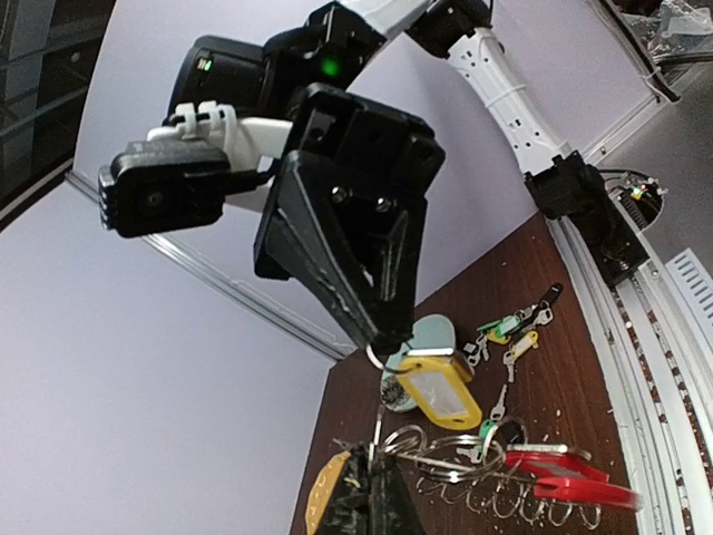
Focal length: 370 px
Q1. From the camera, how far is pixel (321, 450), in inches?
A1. 31.5 in from the camera.

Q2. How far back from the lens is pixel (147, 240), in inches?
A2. 34.7 in or so.

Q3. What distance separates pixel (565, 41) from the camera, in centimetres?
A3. Around 47.8 cm.

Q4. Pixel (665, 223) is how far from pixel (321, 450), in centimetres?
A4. My estimate is 80.1 cm.

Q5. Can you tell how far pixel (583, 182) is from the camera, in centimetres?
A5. 38.3 cm.

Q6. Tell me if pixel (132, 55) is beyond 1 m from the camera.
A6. No.

